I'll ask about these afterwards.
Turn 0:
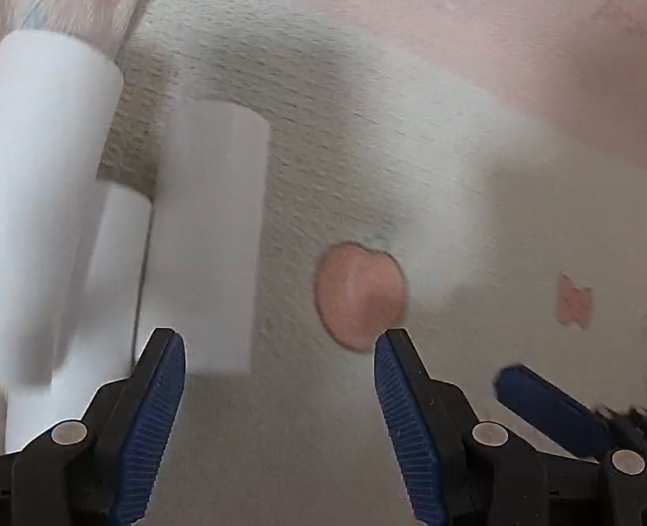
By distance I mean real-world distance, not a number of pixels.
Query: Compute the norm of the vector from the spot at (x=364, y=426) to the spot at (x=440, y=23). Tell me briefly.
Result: Looks like 0.252 metres.
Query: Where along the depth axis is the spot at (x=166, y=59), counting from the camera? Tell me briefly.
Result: It's 0.210 metres away.
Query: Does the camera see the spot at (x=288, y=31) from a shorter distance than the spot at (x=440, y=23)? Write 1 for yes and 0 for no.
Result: 1
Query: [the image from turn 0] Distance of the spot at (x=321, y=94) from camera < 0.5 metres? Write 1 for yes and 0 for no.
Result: 1
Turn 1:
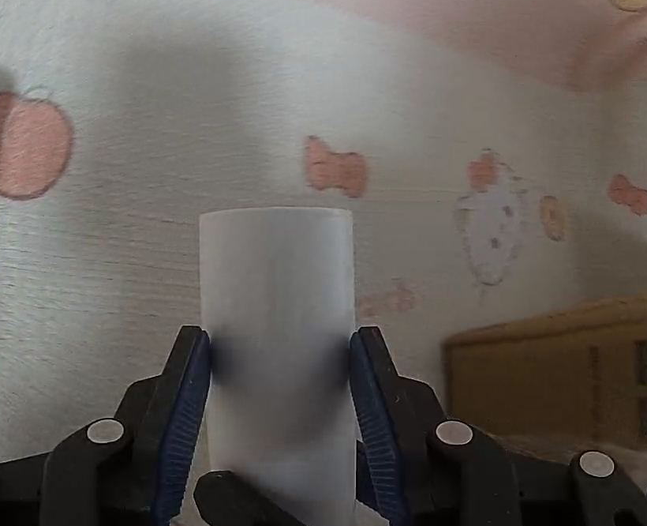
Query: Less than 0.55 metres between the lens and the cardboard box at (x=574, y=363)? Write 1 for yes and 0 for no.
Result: 1
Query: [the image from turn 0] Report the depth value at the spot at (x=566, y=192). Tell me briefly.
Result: Estimated at 0.342 metres.
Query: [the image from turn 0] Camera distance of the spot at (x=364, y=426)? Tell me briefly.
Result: It's about 0.235 metres away.
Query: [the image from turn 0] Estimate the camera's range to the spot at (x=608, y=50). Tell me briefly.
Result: 0.335 metres.
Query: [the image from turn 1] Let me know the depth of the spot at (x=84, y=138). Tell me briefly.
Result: About 0.213 metres.
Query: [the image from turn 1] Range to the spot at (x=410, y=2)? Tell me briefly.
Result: About 0.381 metres from the camera.
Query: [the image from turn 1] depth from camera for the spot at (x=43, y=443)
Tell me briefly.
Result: It's 0.180 metres away.
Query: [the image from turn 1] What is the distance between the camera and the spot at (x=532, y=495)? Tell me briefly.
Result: The spot at (x=532, y=495) sits about 0.073 metres away.
